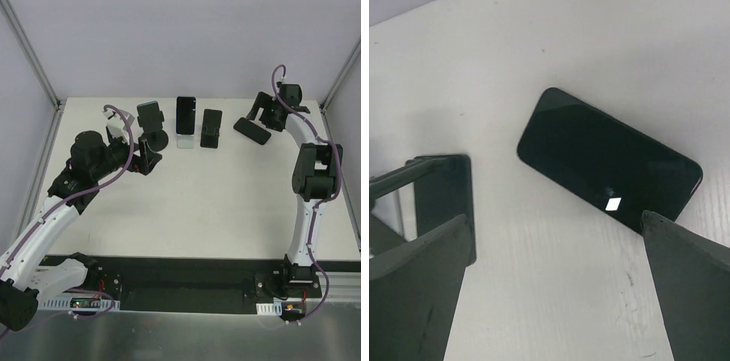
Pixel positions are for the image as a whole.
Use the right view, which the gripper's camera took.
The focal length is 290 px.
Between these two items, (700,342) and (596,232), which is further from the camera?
(596,232)

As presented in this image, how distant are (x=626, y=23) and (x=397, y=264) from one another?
0.768 ft

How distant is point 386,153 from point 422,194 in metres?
0.07

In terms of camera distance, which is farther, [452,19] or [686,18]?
[452,19]

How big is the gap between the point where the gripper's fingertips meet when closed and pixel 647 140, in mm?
118

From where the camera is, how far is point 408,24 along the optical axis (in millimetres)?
314

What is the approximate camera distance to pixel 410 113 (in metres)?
0.32

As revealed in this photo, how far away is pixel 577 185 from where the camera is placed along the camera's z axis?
0.822 ft

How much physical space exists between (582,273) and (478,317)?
5.12 inches

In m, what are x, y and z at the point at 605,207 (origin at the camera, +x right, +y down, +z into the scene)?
(0.047, 0.023, 0.244)

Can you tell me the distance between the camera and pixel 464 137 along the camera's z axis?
0.30 metres

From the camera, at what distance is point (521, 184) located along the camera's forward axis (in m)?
0.28

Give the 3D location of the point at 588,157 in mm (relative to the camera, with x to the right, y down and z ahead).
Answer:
(32, -19, 245)

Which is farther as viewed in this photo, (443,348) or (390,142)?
(390,142)

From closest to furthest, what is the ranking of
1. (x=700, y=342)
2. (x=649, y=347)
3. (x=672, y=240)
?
1. (x=700, y=342)
2. (x=672, y=240)
3. (x=649, y=347)

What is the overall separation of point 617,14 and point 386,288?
0.805ft

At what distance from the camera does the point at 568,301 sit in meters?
0.27

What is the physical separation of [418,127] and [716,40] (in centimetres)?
28.8

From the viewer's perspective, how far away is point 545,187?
26.9 cm

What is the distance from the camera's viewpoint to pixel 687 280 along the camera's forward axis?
96mm

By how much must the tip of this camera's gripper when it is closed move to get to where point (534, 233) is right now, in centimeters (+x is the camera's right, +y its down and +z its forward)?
(-1.8, 3.0, 12.8)

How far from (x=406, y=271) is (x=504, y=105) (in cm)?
21.4

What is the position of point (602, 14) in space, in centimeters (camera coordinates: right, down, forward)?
(4.3, -13.5, 23.8)

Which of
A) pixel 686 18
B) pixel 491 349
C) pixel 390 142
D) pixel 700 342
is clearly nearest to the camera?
pixel 700 342

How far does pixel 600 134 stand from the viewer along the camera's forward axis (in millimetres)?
239

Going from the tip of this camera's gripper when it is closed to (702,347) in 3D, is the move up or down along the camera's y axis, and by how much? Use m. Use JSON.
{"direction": "down", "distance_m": 0.031}

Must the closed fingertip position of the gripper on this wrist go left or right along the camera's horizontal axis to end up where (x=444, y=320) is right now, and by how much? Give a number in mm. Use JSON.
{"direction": "left", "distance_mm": 45}
